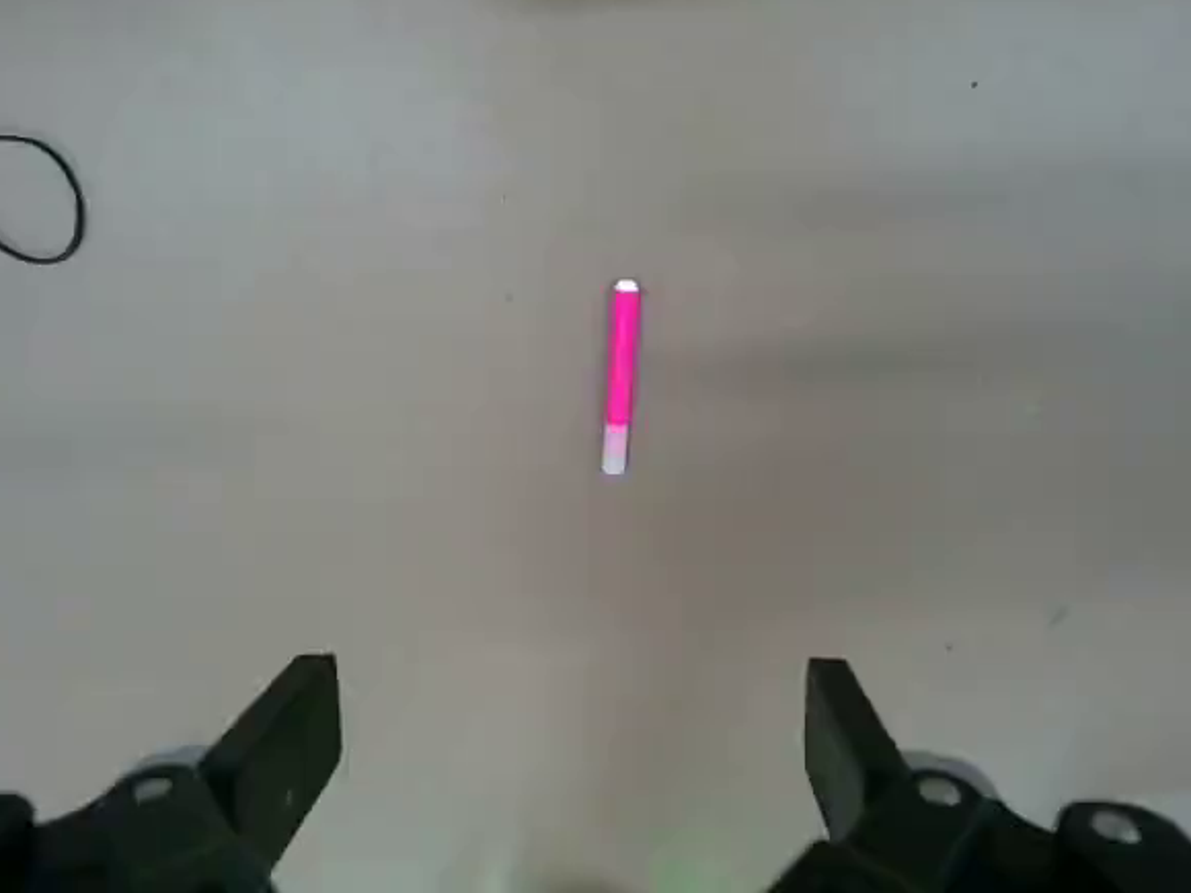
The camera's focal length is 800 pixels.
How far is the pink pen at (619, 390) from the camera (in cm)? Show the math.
Actual size: about 13.4 cm
Edges: (615, 475), (626, 281)
Size in the image = sqrt((626 - 615)^2 + (475 - 281)^2) = 194 px
Depth = focal length * actual size / size in the image = 800 * 13.4 / 194 = 55.3 cm
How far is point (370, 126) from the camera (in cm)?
48.9
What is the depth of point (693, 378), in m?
0.543
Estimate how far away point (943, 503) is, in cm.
57.7
